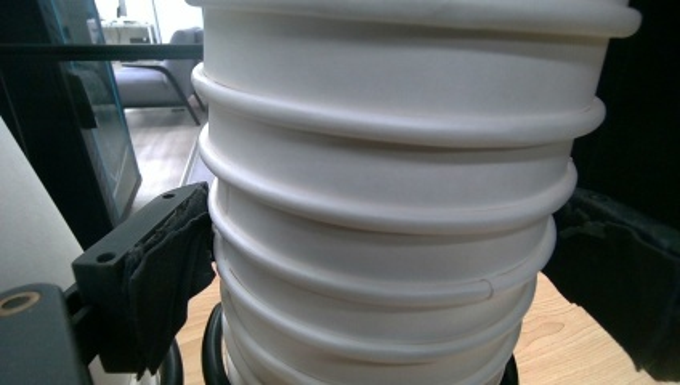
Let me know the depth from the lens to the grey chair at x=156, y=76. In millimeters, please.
2770 millimeters
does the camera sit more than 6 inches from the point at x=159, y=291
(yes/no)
no
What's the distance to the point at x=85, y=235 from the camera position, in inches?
50.2 inches
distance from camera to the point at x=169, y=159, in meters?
2.329 meters
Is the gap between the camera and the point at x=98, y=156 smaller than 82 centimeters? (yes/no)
no
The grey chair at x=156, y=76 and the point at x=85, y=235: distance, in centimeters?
192.3 centimeters
